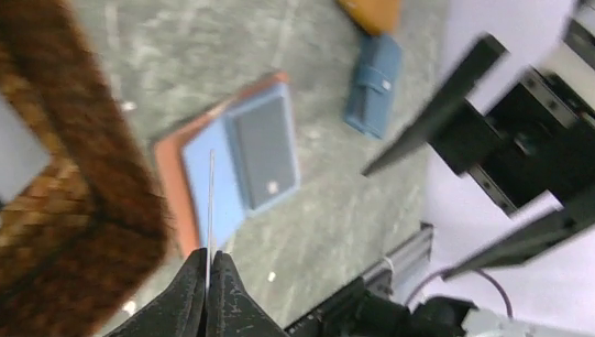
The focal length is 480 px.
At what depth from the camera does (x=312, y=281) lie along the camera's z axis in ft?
1.81

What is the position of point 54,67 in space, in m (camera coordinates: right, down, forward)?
(-0.115, -0.048, 0.215)

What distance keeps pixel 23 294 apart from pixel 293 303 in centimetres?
32.4

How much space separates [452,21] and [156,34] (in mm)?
610

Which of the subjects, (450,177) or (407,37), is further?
(450,177)

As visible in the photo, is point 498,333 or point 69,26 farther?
point 498,333

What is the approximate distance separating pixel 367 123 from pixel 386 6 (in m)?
0.13

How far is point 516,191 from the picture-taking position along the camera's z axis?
1.236ft

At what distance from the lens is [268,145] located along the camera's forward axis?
1.313 ft

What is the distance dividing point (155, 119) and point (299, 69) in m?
0.18

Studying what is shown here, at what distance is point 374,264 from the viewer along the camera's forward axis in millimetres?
697

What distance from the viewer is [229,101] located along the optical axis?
382 mm

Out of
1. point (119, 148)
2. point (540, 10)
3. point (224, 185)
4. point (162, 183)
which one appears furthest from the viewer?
point (540, 10)

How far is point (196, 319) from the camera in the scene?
0.09 metres

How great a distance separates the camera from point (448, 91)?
0.36m

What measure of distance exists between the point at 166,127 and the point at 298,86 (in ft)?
0.55

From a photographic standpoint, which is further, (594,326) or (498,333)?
(594,326)

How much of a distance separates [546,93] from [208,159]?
233 mm

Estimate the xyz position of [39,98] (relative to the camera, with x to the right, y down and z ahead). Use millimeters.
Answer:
(-141, -39, 246)

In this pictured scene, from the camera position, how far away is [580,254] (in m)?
0.77

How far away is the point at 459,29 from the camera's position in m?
0.80

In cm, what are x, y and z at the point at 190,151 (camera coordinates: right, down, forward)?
(-7.5, -1.2, 32.7)

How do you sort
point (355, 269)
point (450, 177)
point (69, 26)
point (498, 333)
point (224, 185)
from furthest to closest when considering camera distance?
point (450, 177), point (355, 269), point (498, 333), point (224, 185), point (69, 26)
